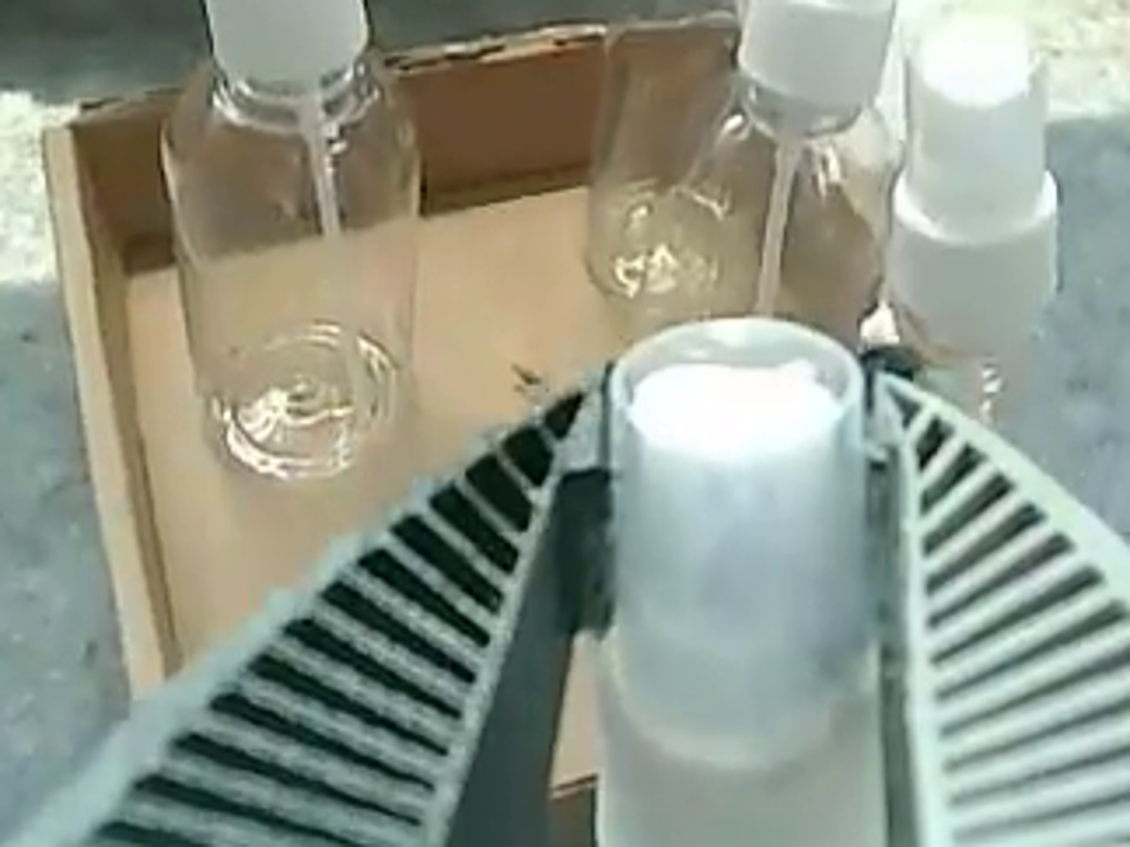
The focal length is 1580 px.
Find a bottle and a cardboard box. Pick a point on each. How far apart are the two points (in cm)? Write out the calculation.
Bottle: pixel (288, 145), depth ≈ 24.5 cm
Cardboard box: pixel (204, 537), depth ≈ 29.2 cm
Gap across the image ≈ 7.6 cm
Depth gap = 29.2 − 24.5 = 4.7 cm
Total distance = √(gap across the image² + depth gap²) = √(7.6² + 4.7²) = 8.9 cm
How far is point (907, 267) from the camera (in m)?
0.216
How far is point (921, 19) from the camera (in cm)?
41.9
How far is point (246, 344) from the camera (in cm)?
27.8
